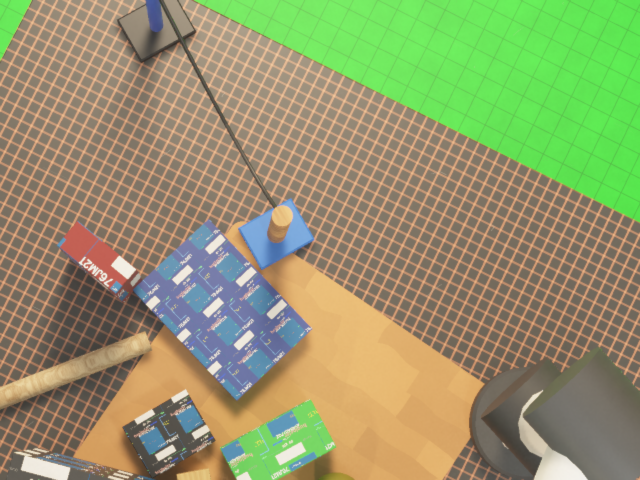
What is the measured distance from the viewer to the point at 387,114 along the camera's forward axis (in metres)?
2.40

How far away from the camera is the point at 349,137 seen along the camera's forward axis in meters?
2.40

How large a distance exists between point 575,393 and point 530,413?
52 millimetres

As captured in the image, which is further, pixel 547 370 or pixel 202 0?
pixel 202 0

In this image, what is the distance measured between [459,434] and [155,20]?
24.44 inches

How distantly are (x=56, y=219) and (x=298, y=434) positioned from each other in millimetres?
400

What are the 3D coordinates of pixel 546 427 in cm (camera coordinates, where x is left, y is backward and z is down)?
(-22.0, -188.5, 18.2)

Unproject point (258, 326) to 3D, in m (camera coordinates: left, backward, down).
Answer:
(0.074, -2.337, 0.104)

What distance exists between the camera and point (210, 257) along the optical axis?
2341mm

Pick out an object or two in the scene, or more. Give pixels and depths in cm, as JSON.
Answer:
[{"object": "box", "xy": [279, 445], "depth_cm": 227.2}]

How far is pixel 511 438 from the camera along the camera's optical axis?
2176 millimetres

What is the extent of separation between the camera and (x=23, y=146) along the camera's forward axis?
2.37 meters

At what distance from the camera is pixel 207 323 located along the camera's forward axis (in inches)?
91.88

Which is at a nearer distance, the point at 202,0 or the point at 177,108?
the point at 177,108

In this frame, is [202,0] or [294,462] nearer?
[294,462]

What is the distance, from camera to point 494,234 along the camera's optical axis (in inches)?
94.29

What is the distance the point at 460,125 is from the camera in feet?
10.02

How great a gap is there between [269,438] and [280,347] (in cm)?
12.1
